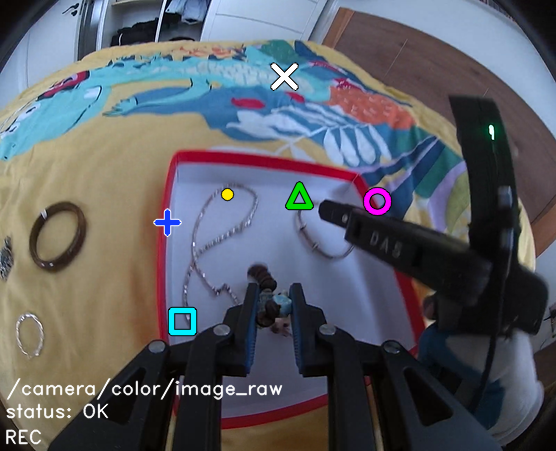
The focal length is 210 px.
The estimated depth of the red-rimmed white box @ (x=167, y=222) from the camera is 14.2 centimeters.
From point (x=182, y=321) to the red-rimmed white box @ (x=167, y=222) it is 7.2 centimeters.
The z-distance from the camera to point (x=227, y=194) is 20.2 centimeters.
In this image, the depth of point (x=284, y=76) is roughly 51.2 centimeters.
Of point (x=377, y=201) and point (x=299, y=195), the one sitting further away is point (x=377, y=201).
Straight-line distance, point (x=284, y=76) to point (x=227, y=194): 54.0 centimeters.
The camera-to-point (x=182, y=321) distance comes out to 13.0 centimeters.
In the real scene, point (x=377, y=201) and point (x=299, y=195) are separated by 12.8 centimeters, point to point.
